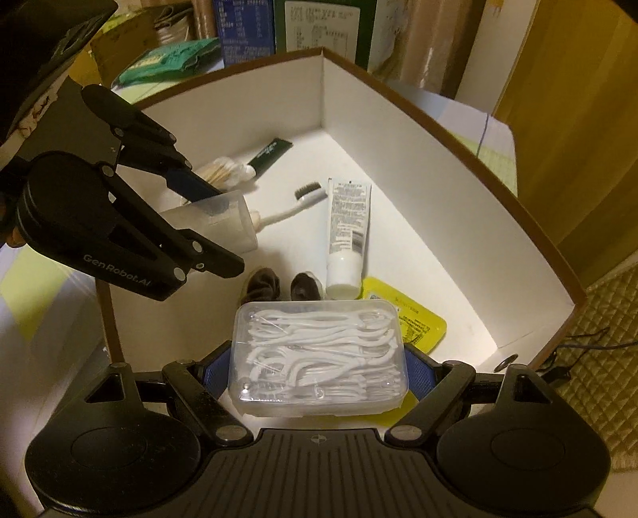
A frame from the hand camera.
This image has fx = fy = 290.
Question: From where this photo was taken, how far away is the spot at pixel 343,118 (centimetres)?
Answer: 30.0 cm.

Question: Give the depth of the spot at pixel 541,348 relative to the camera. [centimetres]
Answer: Looks like 12.5 cm.

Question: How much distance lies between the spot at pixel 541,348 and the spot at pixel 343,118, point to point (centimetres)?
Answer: Best guess: 29.3 cm.

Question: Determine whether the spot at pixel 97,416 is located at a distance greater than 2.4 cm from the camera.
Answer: Yep.

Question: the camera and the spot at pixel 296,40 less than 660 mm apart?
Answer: Yep.

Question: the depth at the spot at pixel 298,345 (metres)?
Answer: Roughly 0.128 m from the viewpoint.

